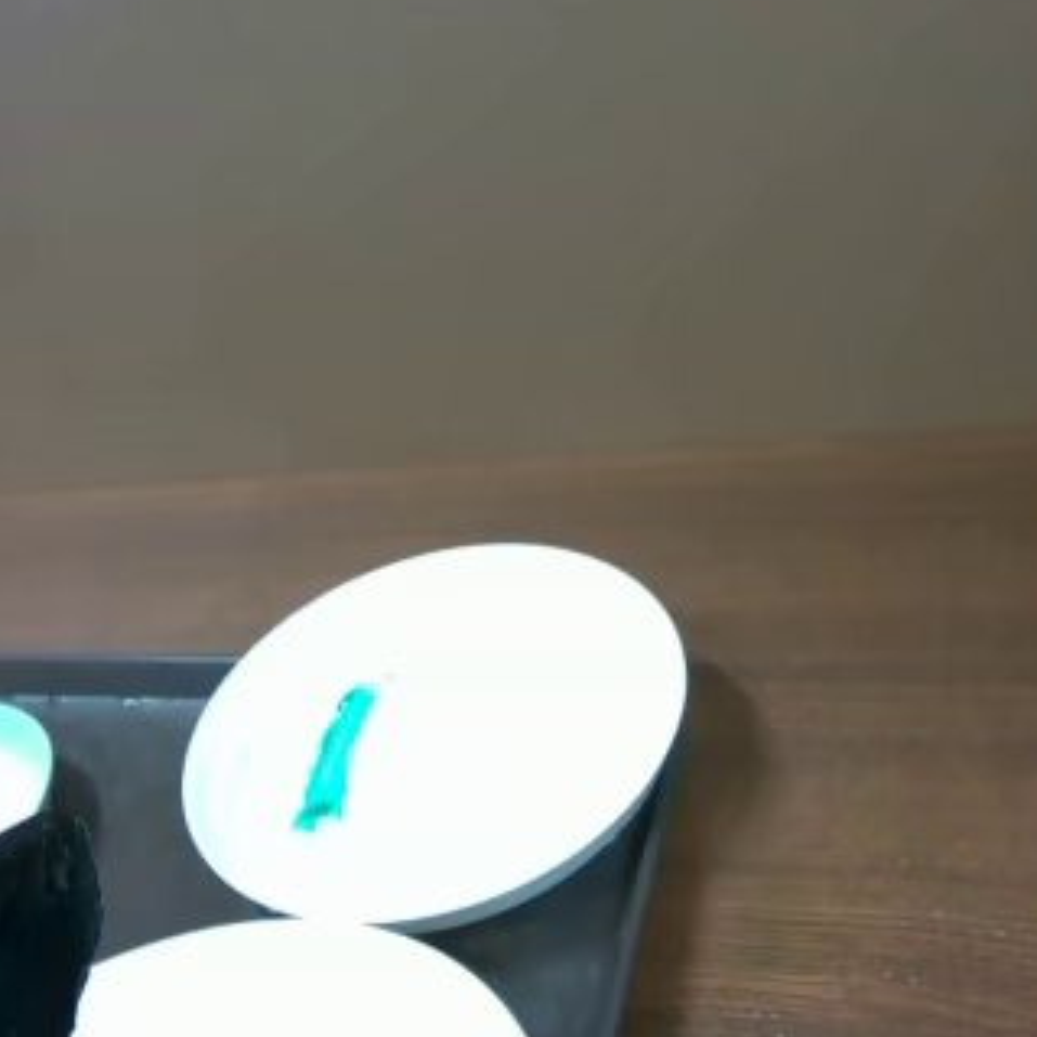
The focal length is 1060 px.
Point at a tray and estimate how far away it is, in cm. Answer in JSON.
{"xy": [112, 703], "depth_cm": 46.9}
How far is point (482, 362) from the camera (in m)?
0.630
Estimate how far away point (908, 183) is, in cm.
54.6
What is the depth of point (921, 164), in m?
0.540
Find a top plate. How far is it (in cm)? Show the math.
Pixel: (430, 742)
Edges: (206, 856), (671, 623)
Size in the image = sqrt((671 - 206)^2 + (856 - 623)^2) = 520 px
True size ≈ 17.6 cm
Depth = focal length * true size / size in the image = 1060 * 17.6 / 520 = 35.9 cm
